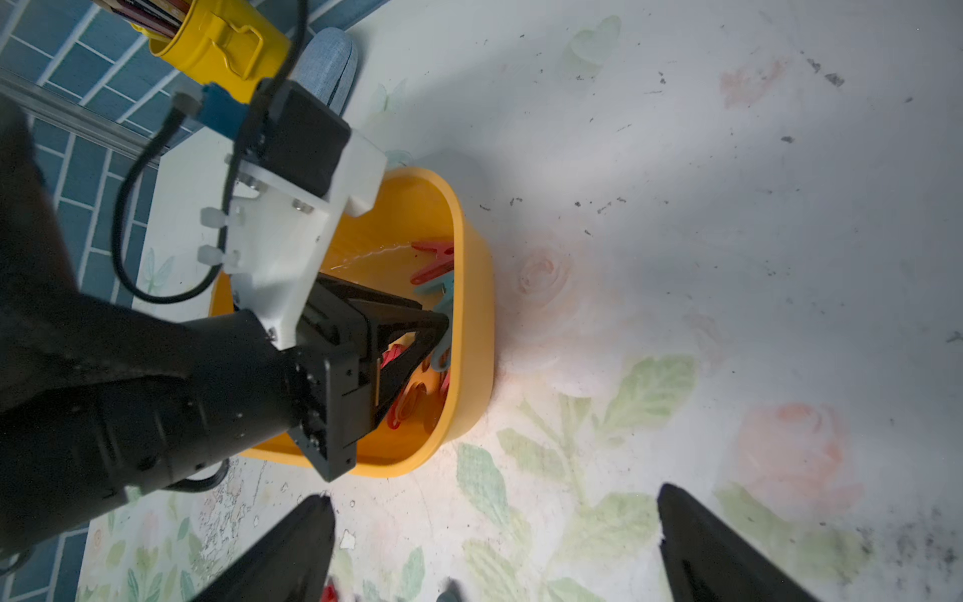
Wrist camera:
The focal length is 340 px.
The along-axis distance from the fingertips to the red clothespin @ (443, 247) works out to 7.5 in.
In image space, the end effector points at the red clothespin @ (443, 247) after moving up.
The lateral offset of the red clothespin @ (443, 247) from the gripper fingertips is 1.3 in left.
